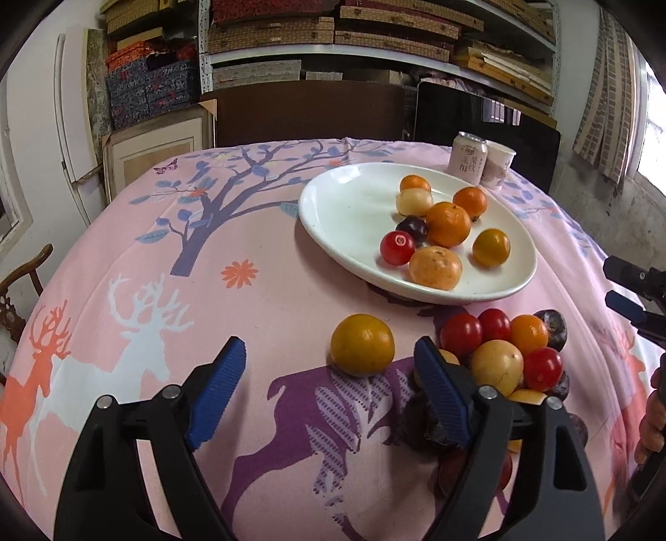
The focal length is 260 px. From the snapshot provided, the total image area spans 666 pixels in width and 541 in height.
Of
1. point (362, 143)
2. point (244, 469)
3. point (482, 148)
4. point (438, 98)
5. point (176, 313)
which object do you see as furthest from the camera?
point (438, 98)

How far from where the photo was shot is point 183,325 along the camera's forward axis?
17.0 centimetres

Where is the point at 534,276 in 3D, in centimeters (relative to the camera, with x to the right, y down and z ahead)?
(23.4, 0.3, 22.2)

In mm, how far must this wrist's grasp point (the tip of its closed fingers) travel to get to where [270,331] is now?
58

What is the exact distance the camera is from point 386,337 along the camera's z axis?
0.134m

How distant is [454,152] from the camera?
370 mm

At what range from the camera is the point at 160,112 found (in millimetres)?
864

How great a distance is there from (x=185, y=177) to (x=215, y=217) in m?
0.189

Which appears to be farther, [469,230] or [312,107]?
[312,107]

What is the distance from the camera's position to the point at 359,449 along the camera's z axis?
117mm

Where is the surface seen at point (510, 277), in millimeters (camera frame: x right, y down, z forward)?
(169, 3, 196)

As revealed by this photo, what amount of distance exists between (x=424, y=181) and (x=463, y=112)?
95.5 centimetres

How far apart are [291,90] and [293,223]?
0.941 metres

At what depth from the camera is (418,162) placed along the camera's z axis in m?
0.444

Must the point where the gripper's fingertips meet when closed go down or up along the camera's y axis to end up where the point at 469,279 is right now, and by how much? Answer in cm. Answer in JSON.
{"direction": "up", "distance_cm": 3.0}

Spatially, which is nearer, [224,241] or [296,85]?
[224,241]

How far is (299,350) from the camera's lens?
16.2cm

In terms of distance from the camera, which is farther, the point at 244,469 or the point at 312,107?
the point at 312,107

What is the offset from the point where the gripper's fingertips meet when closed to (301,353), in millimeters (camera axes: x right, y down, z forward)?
(-17, 17, 31)

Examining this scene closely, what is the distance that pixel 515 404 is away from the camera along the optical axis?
6.4 centimetres

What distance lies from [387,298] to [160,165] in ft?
1.839

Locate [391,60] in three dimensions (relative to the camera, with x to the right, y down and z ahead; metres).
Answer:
(0.288, -0.984, 0.849)

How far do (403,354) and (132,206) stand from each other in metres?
0.415

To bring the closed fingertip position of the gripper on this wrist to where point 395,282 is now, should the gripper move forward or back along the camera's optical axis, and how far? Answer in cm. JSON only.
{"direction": "forward", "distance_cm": 2.8}

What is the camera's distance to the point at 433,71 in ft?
2.849

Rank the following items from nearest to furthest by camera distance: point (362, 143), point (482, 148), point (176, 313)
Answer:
point (176, 313)
point (482, 148)
point (362, 143)

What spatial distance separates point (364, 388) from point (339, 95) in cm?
111.9
